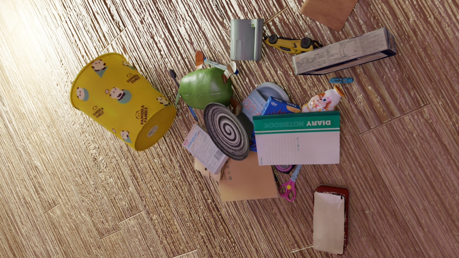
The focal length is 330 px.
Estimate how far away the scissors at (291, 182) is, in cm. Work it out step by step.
Opposite edges: (297, 164), (290, 201)
Physical size across the view ≈ 10.4 cm
Apparent size = sqrt((297 - 290)^2 + (201 - 164)^2) = 38 px
Distance = focal length * physical size / apparent size = 330 * 10.4 / 38 = 90.3 cm
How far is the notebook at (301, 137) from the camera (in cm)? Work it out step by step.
Opposite edges: (255, 139), (340, 137)
Physical size across the view ≈ 21.3 cm
Apparent size = sqrt((340 - 255)^2 + (139 - 137)^2) = 85 px
Distance = focal length * physical size / apparent size = 330 * 21.3 / 85 = 82.7 cm
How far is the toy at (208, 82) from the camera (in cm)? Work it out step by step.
Opposite edges: (176, 95), (241, 106)
Physical size across the view ≈ 19.1 cm
Apparent size = sqrt((241 - 176)^2 + (106 - 95)^2) = 66 px
Distance = focal length * physical size / apparent size = 330 * 19.1 / 66 = 95.5 cm
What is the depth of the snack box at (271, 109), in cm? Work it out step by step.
Opposite edges: (249, 149), (298, 105)
Physical size across the view ≈ 17.2 cm
Apparent size = sqrt((298 - 249)^2 + (149 - 105)^2) = 66 px
Distance = focal length * physical size / apparent size = 330 * 17.2 / 66 = 86.0 cm
